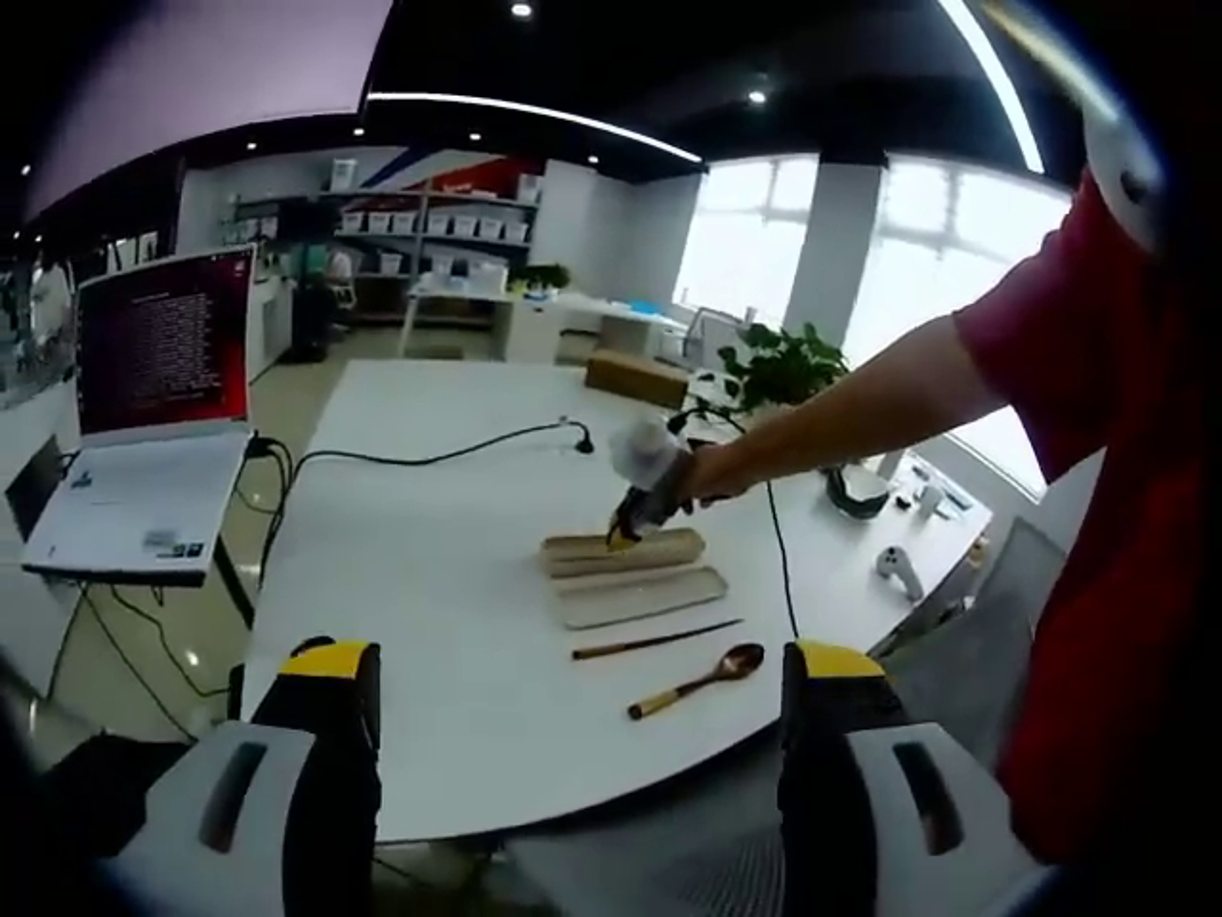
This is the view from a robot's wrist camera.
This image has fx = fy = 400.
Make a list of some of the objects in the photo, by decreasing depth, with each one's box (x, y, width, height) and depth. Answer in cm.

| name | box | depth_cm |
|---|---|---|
| white storage bin | [477, 218, 27, 23] | 467.1 |
| white storage bin | [453, 216, 24, 23] | 454.7 |
| white storage bin | [391, 212, 25, 23] | 426.9 |
| white storage bin | [369, 212, 22, 23] | 416.1 |
| white storage bin | [328, 159, 29, 32] | 376.0 |
| gray office chair | [682, 308, 66, 63] | 350.7 |
| brown cardboard box | [584, 350, 103, 59] | 114.2 |
| green potted plant | [718, 323, 130, 93] | 105.1 |
| white game controller | [874, 546, 50, 56] | 59.8 |
| beige rectangular tray | [540, 527, 165, 52] | 50.7 |
| beige rectangular tray | [554, 565, 173, 64] | 45.7 |
| wooden spoon | [628, 644, 138, 76] | 39.6 |

